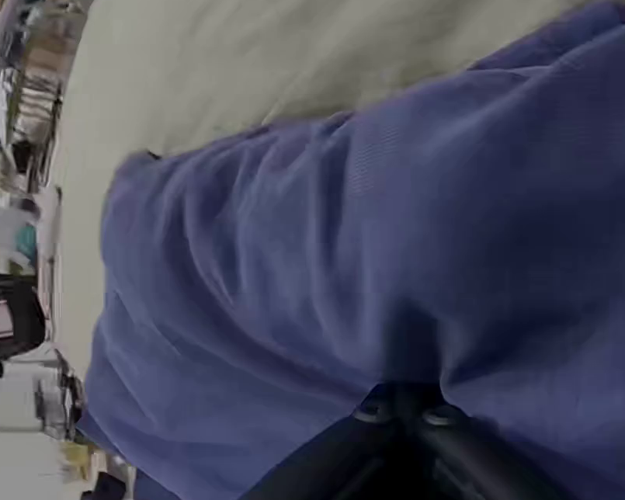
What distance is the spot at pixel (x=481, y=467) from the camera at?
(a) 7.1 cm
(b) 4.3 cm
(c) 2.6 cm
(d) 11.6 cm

a

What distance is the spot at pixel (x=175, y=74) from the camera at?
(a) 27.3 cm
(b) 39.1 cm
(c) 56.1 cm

a

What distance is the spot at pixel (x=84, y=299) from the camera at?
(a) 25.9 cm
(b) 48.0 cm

b

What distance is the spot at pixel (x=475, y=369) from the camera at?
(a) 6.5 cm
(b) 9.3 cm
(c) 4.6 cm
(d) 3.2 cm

b

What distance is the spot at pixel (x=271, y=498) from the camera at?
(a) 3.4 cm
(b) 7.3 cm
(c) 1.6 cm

b

